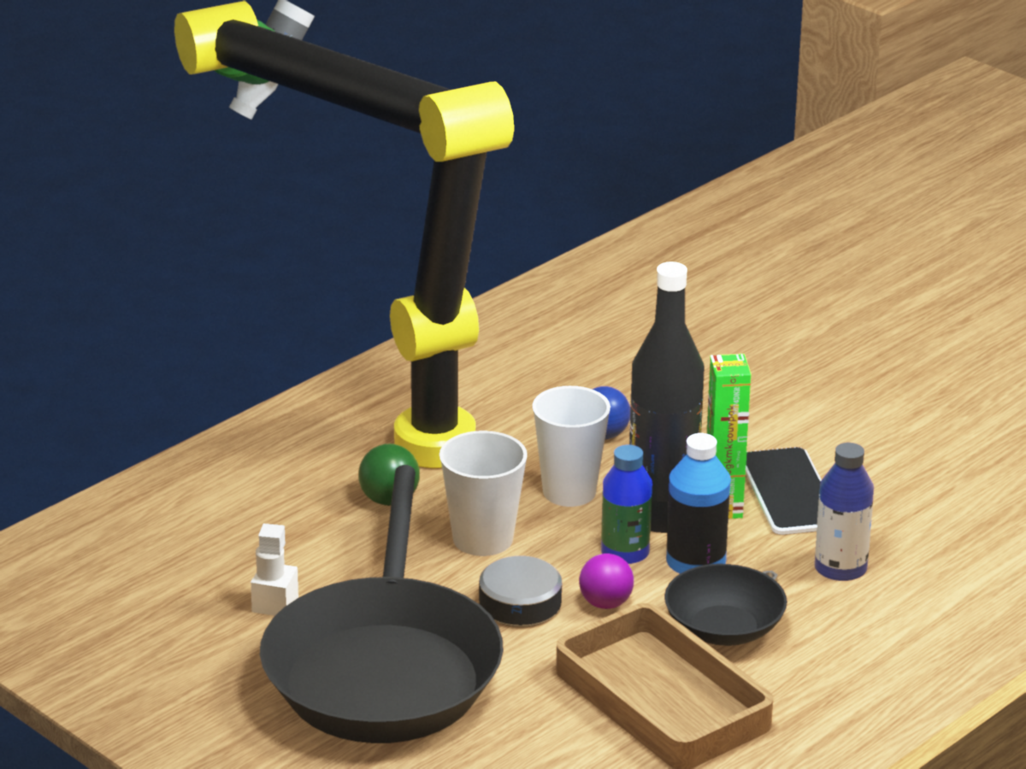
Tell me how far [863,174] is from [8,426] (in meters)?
1.75

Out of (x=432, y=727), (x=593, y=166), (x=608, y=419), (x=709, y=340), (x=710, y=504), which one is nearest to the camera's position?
(x=432, y=727)

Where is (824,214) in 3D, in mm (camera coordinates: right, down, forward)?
(396, -217, 3874)

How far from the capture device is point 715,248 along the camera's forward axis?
379.5 centimetres

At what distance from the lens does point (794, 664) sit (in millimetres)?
3057

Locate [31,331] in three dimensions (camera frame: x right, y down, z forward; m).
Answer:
(-0.847, -0.094, 5.364)

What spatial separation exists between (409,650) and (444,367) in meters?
0.38

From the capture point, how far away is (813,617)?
3.13 m

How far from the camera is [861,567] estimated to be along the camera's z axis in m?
3.18

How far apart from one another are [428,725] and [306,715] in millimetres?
119

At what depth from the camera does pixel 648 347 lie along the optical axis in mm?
3165

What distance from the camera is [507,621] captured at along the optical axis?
10.177ft

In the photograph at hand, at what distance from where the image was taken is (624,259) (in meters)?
3.77

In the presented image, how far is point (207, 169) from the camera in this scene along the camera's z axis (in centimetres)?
589.5

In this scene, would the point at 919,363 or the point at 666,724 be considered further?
the point at 919,363

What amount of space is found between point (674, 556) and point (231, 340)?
2269 millimetres

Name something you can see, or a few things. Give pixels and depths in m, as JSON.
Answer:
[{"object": "block", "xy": [272, 539], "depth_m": 3.087}, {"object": "bowl", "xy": [726, 603], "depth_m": 3.137}]

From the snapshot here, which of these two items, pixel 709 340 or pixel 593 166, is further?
pixel 593 166
